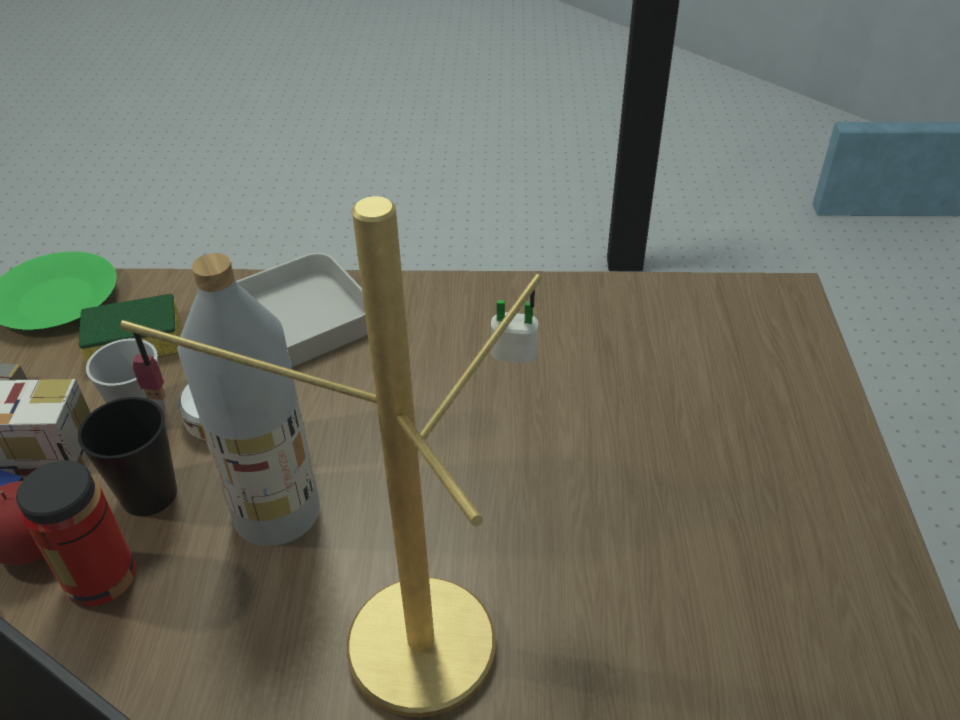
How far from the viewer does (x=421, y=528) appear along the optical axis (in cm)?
68.3

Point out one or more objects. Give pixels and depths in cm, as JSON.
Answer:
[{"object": "sponge", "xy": [137, 311], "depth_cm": 110.2}, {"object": "jar", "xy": [76, 532], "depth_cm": 77.4}]

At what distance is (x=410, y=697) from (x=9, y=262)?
207.2cm

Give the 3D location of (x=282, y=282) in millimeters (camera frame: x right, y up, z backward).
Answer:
(-259, 102, -1194)

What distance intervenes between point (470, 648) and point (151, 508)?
0.359 m

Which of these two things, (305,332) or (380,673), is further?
(305,332)

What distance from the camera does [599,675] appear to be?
0.790 metres

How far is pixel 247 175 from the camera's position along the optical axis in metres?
2.685

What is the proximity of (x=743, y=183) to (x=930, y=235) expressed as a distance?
51.3 centimetres

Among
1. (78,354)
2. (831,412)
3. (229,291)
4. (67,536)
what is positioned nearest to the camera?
(229,291)

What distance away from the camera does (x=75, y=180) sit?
267.7 cm

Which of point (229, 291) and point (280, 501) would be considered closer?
point (229, 291)

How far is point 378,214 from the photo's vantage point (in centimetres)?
49.1

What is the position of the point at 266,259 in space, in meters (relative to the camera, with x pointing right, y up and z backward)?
(-0.558, 0.263, -2.379)

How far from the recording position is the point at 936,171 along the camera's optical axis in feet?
7.827

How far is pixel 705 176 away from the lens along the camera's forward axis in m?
2.647

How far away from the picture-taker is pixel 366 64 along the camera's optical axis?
3.219 metres

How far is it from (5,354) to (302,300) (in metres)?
0.361
